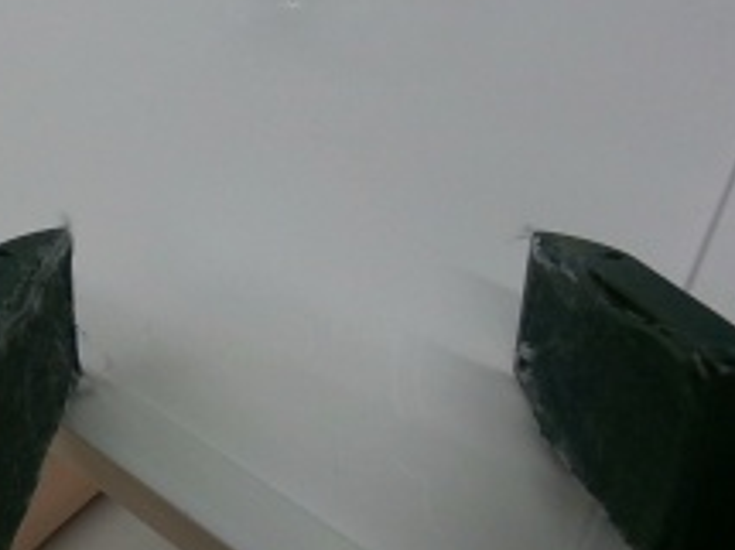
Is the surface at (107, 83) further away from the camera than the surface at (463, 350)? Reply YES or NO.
YES.

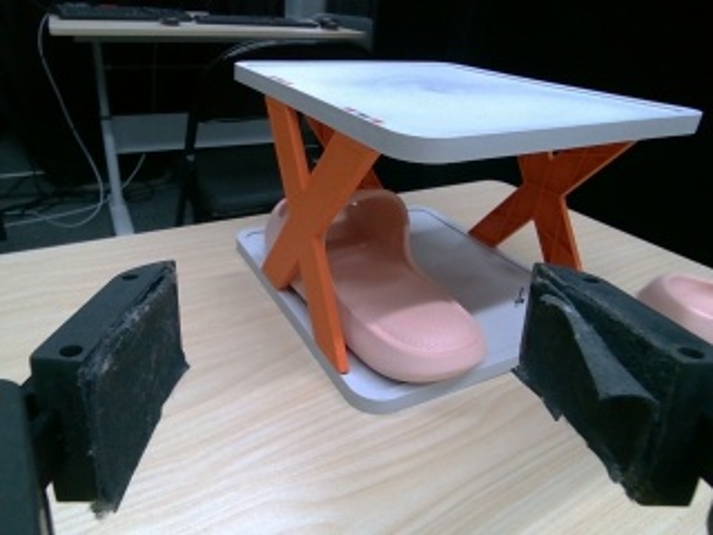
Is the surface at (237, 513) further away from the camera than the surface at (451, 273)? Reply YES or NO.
NO.

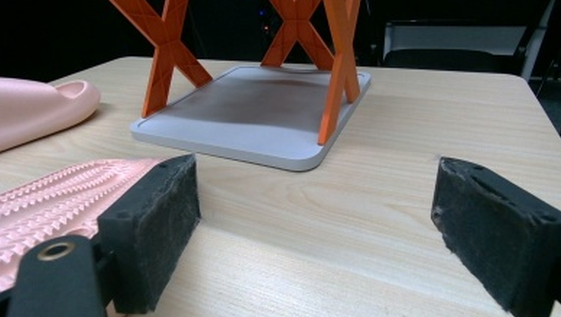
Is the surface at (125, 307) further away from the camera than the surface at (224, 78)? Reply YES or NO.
NO.

